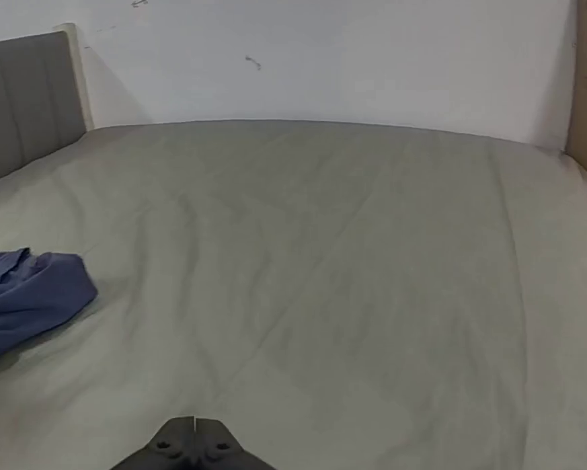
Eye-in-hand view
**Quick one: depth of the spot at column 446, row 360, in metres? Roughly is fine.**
0.29 metres

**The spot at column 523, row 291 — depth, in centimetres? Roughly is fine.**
37 centimetres

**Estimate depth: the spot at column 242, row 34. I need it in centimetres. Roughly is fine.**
99 centimetres

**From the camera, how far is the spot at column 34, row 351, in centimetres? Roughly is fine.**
27 centimetres

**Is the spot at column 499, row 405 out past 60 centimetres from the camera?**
no

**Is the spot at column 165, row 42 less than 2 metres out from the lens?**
yes

